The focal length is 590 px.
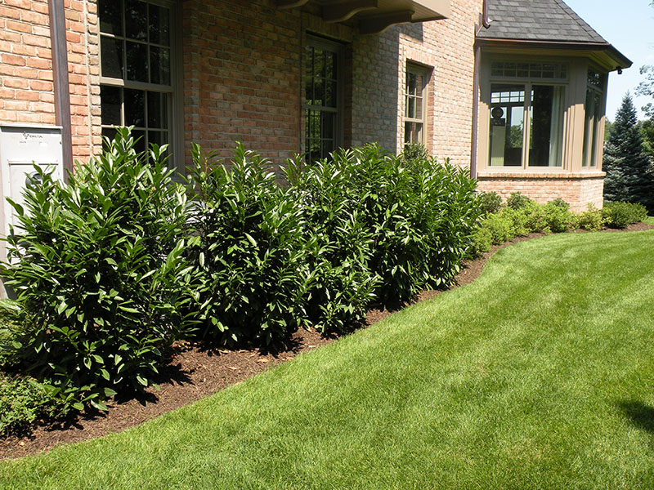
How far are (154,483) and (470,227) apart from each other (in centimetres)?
576

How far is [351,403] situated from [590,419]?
1571mm

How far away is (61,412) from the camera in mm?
3658

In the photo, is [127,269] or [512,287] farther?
[512,287]

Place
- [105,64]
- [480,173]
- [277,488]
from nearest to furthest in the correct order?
1. [277,488]
2. [105,64]
3. [480,173]

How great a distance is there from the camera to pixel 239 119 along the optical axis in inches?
295

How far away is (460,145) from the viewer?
44.0ft

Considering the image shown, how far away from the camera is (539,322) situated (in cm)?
609

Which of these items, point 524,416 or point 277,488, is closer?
point 277,488

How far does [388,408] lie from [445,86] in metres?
9.76

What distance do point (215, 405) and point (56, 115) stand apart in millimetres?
2971

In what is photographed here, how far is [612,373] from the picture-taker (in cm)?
466

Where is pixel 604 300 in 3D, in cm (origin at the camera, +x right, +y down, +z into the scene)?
(322, 65, 686)

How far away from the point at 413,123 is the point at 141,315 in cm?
903

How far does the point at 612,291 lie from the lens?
7312 millimetres

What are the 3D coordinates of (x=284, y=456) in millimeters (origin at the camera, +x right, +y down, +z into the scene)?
(-247, 1221, 3402)

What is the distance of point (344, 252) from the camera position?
5.93 m

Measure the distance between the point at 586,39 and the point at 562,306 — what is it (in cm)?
927

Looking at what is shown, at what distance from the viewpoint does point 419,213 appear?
6.71 metres

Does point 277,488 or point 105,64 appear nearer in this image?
point 277,488

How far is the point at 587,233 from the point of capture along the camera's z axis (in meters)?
12.5

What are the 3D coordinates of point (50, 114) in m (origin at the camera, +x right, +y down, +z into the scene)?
(-2.42, -1.14, 5.17)

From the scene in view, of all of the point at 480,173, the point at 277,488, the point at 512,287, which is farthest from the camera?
the point at 480,173
